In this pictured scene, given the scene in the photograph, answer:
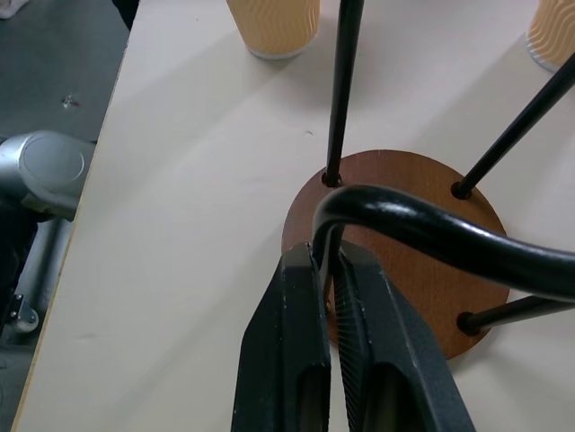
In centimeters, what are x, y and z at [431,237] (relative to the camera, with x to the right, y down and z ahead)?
(2.2, 0.3, 5.3)

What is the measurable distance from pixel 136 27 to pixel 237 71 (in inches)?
4.27

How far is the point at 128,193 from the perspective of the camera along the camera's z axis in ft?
0.71

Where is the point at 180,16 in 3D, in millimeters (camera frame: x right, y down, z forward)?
(-83, -159, 281)

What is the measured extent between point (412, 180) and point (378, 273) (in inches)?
4.38

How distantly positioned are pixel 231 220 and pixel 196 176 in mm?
38

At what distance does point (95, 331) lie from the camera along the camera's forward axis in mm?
184

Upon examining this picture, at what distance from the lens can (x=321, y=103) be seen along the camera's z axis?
0.23 meters

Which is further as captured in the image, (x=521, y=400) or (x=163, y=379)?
(x=163, y=379)

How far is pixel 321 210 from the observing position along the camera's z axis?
68 millimetres

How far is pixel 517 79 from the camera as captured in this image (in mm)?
213

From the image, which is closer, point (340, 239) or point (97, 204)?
point (340, 239)

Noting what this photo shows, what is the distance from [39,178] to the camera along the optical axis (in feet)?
1.11

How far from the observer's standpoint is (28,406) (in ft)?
0.57

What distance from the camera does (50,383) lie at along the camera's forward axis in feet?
0.58

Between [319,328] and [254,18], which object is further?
[254,18]

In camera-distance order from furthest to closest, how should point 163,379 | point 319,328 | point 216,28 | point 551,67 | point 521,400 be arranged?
point 216,28 → point 551,67 → point 163,379 → point 521,400 → point 319,328

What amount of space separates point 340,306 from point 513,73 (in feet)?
0.71

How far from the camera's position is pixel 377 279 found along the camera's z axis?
0.07m

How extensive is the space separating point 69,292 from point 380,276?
7.30 inches

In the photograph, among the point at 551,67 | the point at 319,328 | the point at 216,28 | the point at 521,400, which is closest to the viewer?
the point at 319,328

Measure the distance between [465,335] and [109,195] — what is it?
0.679ft

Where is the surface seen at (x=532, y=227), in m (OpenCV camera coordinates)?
(0.123, 0.006, 0.173)
